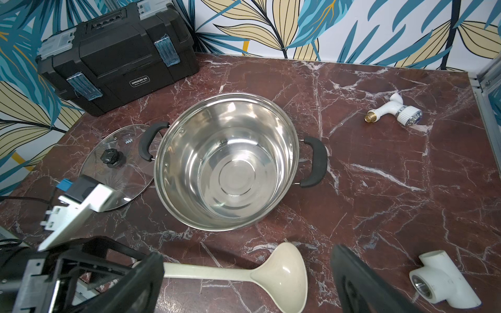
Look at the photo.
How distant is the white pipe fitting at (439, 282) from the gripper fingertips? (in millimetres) Approximately 335 millimetres.
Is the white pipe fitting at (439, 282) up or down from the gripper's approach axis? Down.
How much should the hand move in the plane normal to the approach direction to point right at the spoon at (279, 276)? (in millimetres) Right by 55 millimetres; down by 218 millimetres.
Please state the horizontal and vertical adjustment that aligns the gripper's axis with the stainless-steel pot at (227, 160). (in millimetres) Left by 50 millimetres; down by 120 millimetres.
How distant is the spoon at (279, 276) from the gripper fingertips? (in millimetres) Approximately 253 millimetres.
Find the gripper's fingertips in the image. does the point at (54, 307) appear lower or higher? Lower.
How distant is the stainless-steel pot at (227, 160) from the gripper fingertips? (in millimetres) Approximately 347 millimetres.
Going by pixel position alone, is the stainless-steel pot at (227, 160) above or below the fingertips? Above.
